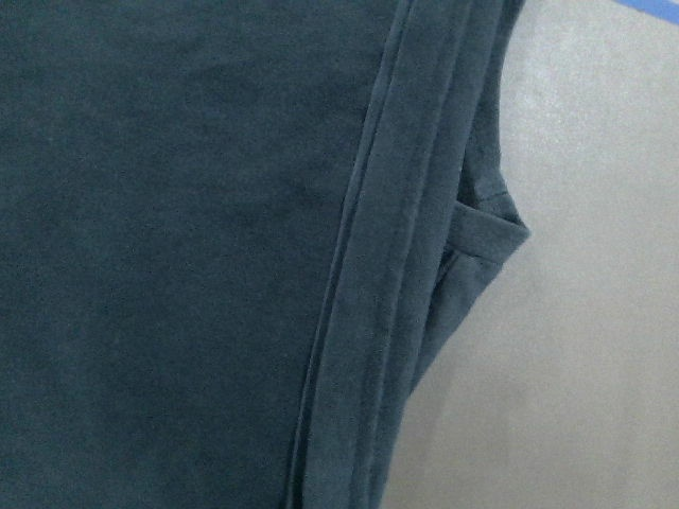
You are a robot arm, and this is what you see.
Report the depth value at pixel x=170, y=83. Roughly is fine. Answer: Its depth is about 18 centimeters.
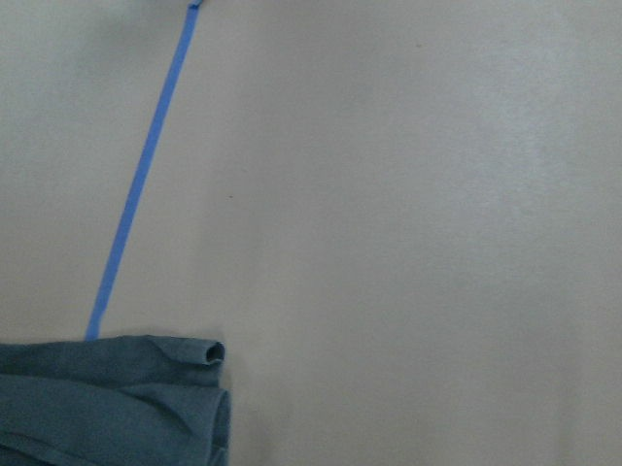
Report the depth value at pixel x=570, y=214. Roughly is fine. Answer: Its depth is about 28 centimeters.
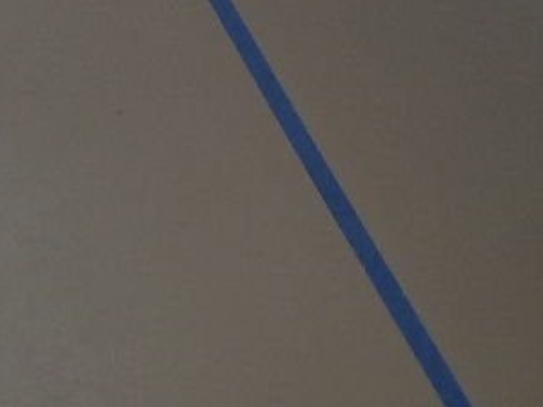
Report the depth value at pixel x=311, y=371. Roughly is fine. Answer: Its depth is about 37 centimeters.
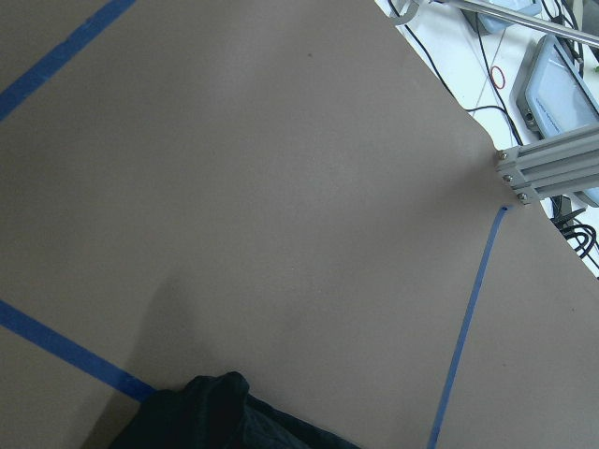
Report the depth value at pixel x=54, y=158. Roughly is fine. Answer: Its depth is about 25 centimeters.
